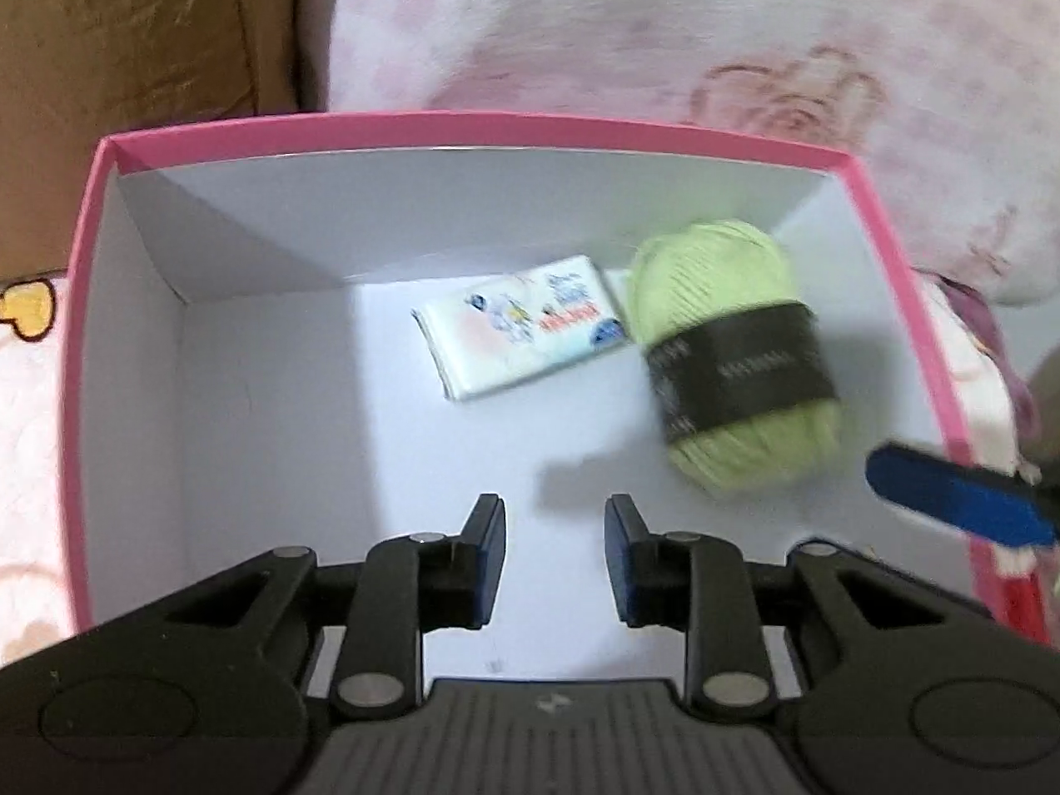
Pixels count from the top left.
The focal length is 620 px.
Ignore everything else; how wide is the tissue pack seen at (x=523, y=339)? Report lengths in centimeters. 4.5 cm.
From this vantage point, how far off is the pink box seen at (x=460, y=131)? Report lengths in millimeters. 183 mm.
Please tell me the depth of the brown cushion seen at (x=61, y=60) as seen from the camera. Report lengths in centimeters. 12.7 cm.
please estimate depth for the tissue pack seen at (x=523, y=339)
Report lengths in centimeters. 25.4 cm.
